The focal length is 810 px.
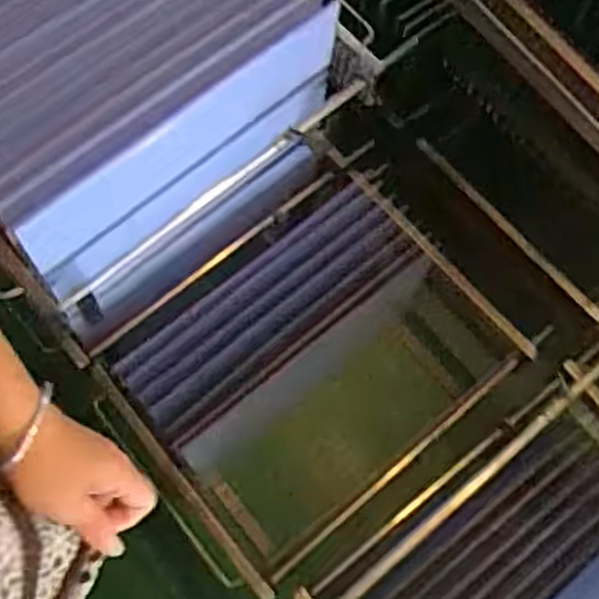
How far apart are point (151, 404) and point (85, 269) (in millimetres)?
225

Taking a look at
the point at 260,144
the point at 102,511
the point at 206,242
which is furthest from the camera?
the point at 206,242

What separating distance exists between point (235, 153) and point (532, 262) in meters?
0.519

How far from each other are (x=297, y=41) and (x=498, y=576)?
745mm

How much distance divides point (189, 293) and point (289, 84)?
35.2cm

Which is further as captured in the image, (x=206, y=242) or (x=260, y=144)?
(x=206, y=242)

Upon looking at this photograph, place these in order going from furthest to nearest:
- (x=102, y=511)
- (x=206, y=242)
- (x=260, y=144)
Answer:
(x=206, y=242)
(x=260, y=144)
(x=102, y=511)

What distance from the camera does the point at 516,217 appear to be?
4.287 feet

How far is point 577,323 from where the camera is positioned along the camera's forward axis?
4.236ft

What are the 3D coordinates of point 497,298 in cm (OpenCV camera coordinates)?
(31.9, -0.3, 131.7)

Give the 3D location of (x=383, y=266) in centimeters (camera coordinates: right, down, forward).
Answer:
(12.5, -5.0, 121.2)

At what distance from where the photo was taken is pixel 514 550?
1115 millimetres

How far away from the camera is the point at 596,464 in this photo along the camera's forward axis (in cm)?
112.0

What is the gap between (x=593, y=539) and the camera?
110.8cm

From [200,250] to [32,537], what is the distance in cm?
74.7

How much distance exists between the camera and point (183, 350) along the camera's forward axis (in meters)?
1.167

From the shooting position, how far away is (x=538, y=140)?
121.4 cm

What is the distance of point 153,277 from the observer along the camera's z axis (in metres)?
1.172

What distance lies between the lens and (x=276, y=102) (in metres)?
1.065

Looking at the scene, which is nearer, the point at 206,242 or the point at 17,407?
the point at 17,407

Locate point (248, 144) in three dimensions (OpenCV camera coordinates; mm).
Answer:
(-69, -209, 1082)

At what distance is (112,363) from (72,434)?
628mm

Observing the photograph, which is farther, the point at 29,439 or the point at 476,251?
the point at 476,251
